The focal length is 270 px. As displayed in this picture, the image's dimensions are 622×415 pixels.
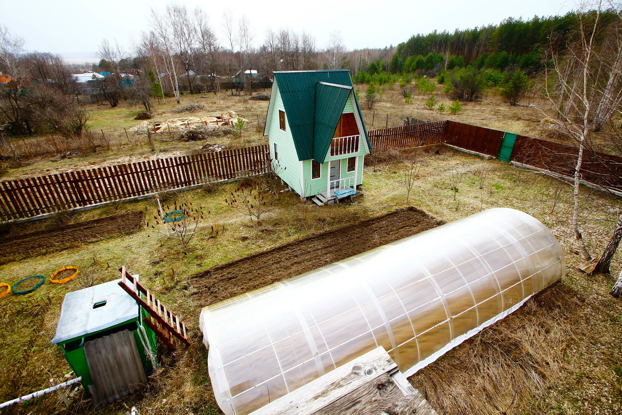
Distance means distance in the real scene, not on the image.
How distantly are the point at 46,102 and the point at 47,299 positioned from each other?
866 inches

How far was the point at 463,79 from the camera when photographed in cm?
3191

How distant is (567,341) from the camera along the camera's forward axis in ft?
19.1

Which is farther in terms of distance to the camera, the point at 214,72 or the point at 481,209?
the point at 214,72

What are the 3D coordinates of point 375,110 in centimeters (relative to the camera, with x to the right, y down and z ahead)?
(725, -1092, 3033)

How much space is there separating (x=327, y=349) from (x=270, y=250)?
4.86m

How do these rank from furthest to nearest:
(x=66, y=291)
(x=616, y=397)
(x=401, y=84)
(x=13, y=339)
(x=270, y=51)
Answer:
(x=270, y=51)
(x=401, y=84)
(x=66, y=291)
(x=13, y=339)
(x=616, y=397)

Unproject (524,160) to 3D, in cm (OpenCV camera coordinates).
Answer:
(1216, -270, 1538)

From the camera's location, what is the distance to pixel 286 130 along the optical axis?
38.7 ft

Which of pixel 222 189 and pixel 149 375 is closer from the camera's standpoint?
pixel 149 375

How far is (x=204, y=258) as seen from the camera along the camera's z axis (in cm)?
859

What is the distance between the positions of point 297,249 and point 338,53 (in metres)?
49.0

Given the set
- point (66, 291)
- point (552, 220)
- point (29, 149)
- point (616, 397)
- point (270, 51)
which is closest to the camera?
point (616, 397)

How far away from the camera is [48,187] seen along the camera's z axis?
10.5 m

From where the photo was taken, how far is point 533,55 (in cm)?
3628

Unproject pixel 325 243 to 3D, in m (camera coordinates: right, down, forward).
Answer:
(0.51, 1.24, 9.26)

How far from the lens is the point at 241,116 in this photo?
2748 cm

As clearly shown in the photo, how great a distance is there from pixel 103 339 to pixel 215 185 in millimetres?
9500

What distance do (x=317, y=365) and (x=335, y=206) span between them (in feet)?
25.8

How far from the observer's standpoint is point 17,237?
959cm

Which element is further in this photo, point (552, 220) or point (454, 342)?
point (552, 220)

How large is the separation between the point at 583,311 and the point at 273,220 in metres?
9.27

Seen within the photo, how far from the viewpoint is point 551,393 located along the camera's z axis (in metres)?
4.94
